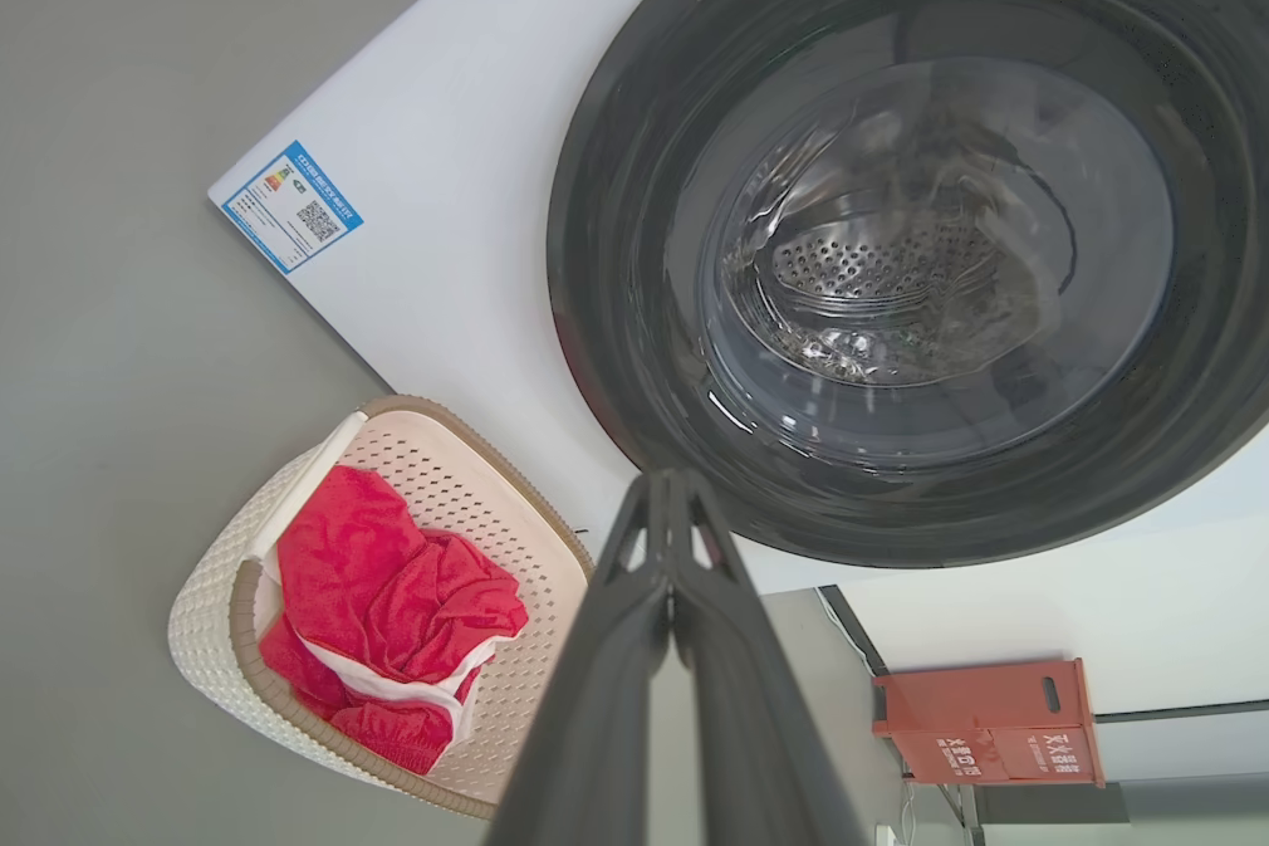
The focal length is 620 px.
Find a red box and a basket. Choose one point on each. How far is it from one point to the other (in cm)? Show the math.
Red box: pixel (985, 719), depth ≈ 161.1 cm
Basket: pixel (214, 642), depth ≈ 35.6 cm
Difference across the image ≈ 131.1 cm
Depth difference = 161.1 - 35.6 = 125.5 cm
Straight-line distance = sqrt(difference across the image^2 + depth difference^2) = sqrt(131.1^2 + 125.5^2) = 181.5 cm
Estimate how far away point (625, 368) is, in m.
0.481
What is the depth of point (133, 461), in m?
0.418
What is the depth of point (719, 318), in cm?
47.7
